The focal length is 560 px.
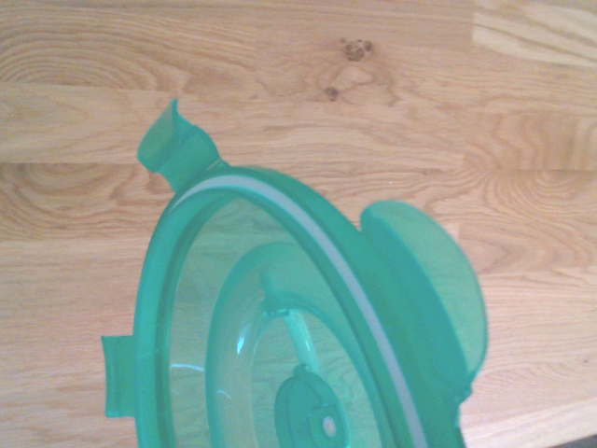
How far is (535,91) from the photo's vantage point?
0.591 m

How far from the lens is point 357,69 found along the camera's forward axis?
489 mm

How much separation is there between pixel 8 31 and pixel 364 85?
0.274 meters

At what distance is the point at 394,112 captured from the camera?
0.510m

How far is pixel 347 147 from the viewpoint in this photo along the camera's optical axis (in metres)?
0.490

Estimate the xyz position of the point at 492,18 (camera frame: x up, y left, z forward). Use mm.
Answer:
(196, -187, 555)

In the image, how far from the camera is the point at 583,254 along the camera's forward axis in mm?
653

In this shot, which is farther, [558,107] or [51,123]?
[558,107]

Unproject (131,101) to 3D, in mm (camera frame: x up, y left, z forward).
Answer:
(83, 118, 401)

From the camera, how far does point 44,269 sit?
38.2cm

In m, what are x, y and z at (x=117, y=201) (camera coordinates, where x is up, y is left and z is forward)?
(0.013, 0.129, 0.400)

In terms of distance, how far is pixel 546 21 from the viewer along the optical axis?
0.590 meters

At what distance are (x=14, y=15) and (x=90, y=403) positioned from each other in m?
0.265

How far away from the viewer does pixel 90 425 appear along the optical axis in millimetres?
405

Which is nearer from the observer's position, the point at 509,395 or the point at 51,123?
the point at 51,123

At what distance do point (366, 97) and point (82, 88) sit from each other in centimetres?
23.3

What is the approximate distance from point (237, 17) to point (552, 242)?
0.417 meters

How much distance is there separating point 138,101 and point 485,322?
0.397m

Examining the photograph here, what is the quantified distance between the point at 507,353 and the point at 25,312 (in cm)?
47.2

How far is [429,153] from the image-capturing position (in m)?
0.534
